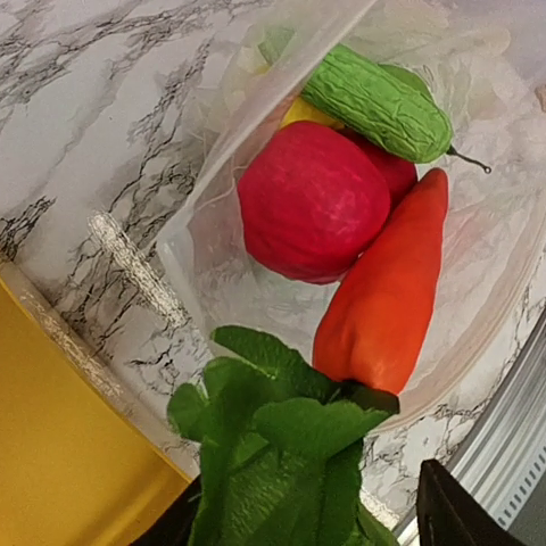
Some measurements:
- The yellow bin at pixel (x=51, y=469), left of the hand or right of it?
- left
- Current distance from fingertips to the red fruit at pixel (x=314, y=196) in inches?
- 4.1 inches
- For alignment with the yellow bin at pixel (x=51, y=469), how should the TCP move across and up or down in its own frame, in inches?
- 7.4 inches left, 4.5 inches down
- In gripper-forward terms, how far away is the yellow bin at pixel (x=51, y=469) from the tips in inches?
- 2.5 inches
